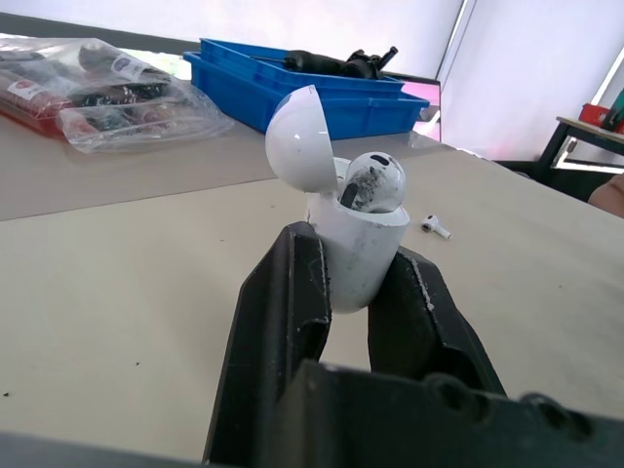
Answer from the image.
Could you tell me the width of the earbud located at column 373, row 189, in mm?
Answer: 12 mm.
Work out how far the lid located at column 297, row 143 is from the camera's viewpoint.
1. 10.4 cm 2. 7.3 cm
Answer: 2
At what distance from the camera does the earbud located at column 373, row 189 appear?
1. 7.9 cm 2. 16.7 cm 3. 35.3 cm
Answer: 1
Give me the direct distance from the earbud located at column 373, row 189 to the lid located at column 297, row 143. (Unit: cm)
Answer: 1.8 cm.
